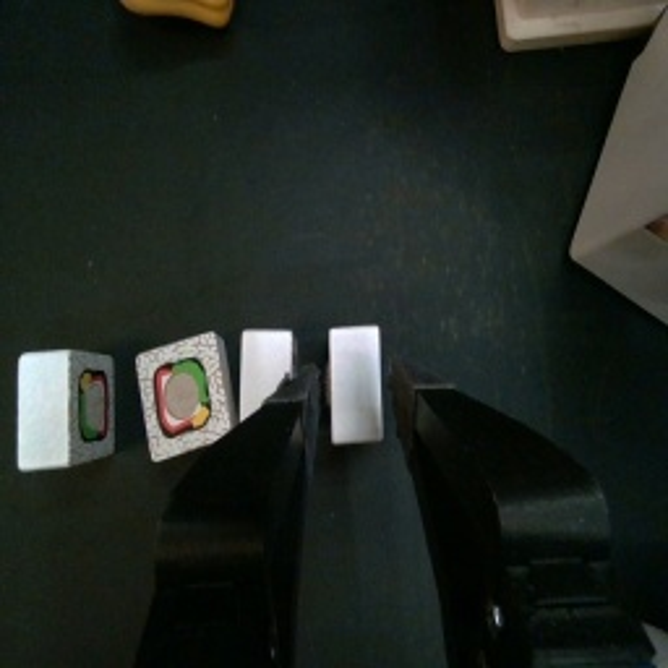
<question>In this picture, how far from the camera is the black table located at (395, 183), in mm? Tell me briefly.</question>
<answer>Close to 219 millimetres.</answer>
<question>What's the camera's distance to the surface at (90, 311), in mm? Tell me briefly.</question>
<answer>Roughly 207 millimetres.</answer>
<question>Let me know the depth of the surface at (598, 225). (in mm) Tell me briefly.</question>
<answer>Approximately 190 millimetres.</answer>
